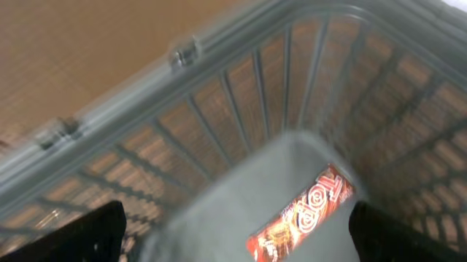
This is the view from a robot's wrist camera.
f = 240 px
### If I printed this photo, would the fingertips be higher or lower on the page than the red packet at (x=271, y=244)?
higher

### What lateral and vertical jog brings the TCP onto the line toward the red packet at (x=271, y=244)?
right by 5.2 centimeters and down by 22.1 centimeters

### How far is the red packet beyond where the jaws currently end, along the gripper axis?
approx. 16.0 centimeters

